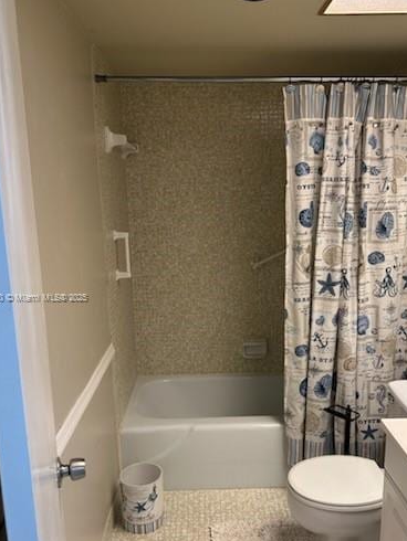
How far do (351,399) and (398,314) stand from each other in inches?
20.0

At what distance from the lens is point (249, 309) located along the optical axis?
3.27 metres

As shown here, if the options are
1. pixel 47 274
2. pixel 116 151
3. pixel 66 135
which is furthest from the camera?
pixel 116 151

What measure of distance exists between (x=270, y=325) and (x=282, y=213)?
761 mm

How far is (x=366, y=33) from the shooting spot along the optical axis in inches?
84.2

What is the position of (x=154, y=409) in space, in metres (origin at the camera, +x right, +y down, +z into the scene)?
(-0.32, 0.92, 3.17)

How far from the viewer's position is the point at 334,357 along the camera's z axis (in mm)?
2482

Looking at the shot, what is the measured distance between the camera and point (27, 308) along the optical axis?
2.64 feet

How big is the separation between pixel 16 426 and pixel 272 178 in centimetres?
266

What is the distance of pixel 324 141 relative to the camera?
2.36 m

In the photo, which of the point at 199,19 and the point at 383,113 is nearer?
the point at 199,19

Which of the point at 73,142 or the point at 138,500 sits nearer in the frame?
the point at 73,142

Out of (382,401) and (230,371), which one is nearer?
(382,401)

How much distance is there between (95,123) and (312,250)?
1202 mm

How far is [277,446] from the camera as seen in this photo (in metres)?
2.62

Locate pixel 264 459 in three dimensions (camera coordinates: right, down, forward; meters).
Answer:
(0.34, 1.06, 2.63)

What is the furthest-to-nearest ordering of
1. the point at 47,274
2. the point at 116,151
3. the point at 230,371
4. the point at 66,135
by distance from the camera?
1. the point at 230,371
2. the point at 116,151
3. the point at 66,135
4. the point at 47,274

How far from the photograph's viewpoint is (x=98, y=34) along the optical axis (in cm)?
217

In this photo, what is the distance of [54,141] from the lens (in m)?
1.68

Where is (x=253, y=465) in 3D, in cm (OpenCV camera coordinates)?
(28, 109, 263)

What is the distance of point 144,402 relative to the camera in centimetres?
307

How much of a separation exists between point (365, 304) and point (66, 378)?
1514mm

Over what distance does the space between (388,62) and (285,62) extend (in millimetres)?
547
